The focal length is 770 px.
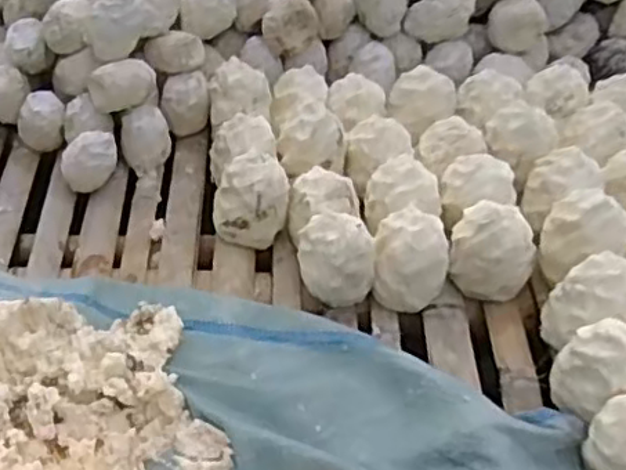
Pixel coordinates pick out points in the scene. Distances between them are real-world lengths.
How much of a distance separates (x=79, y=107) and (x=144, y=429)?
462 millimetres

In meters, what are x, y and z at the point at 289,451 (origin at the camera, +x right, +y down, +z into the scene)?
(-0.024, 0.209, 0.742)

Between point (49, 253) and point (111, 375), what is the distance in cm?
25.8

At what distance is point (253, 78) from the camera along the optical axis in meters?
1.049

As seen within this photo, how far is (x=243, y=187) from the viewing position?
91.0cm

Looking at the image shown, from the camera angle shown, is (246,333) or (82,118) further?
(82,118)

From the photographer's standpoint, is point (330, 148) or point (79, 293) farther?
point (330, 148)

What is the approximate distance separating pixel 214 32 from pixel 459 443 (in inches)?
25.30

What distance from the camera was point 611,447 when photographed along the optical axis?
0.747 metres

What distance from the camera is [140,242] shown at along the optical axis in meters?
0.956

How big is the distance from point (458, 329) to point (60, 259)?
0.476m

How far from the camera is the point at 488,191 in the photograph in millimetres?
959

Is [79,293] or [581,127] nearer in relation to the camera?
[79,293]

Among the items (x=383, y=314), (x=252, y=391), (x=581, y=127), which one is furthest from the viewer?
(x=581, y=127)

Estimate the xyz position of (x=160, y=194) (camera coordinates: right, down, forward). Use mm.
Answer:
(-204, -55, 1017)

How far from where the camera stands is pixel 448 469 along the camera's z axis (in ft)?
2.506

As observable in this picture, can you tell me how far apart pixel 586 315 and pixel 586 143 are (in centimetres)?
28.4

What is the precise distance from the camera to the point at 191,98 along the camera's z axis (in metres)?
1.044

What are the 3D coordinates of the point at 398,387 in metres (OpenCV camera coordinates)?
(0.082, 0.157, 0.814)

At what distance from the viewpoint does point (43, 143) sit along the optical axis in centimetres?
100.5

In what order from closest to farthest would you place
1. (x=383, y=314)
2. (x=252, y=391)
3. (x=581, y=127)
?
(x=252, y=391)
(x=383, y=314)
(x=581, y=127)

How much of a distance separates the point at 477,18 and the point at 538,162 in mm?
288

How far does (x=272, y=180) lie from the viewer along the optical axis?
91.0 cm
